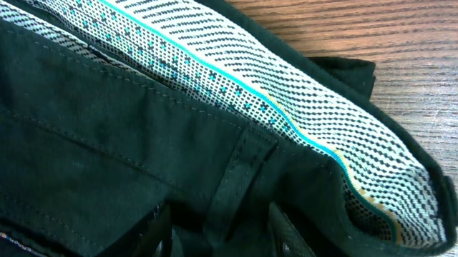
Is it an upward or downward move in the gripper's image to point at the black fabric at (117, 147)?
Answer:
up
How far ahead of the fingertips, in the direction they point, is the black fabric at (117, 147)? A rough figure will do.
Answer:
2 cm
does the gripper need to shift right to line up with the black fabric at (117, 147)
Write 1 for yes and 0 for no.
Answer:
0
